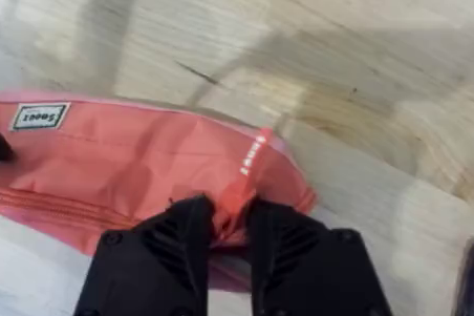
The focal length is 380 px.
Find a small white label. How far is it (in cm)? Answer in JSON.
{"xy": [39, 114], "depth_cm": 23.6}
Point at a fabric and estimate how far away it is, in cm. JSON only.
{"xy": [65, 198], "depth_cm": 21.5}
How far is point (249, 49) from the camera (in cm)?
24.6
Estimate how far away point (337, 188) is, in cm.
26.0
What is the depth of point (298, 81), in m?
0.247
